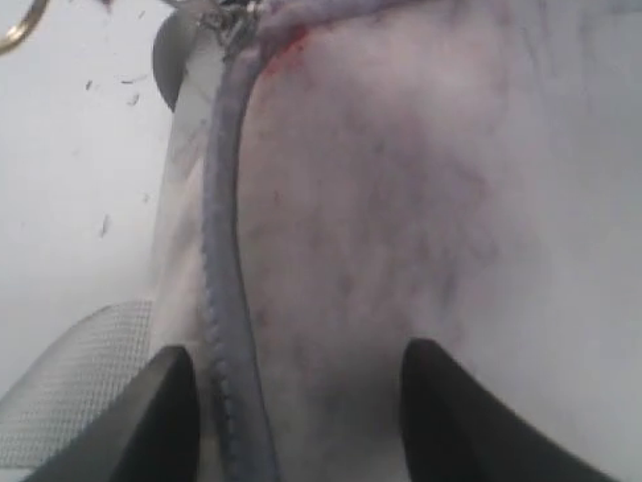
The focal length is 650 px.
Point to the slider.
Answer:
(237, 7)

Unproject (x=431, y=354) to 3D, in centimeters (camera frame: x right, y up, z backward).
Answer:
(1.8, -1.9, -11.0)

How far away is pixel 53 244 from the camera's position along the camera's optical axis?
0.24 metres

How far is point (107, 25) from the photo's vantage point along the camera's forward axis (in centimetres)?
27.2

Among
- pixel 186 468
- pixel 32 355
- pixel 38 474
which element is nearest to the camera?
pixel 38 474

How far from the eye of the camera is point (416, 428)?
0.354 feet

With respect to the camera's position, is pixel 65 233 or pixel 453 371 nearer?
pixel 453 371

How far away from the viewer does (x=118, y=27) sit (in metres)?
0.27

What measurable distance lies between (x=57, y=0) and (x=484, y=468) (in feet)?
0.88

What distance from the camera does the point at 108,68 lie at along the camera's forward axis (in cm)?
26.7

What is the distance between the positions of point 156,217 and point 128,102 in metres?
0.05

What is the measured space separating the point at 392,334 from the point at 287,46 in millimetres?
61

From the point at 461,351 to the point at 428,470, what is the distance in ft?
0.16

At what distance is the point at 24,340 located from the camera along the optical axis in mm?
229

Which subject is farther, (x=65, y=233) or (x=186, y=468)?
(x=65, y=233)

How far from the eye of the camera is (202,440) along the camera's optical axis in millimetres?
116

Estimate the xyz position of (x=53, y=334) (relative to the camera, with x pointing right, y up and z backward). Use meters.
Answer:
(-0.097, -0.034, -0.231)

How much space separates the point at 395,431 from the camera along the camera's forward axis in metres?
0.13
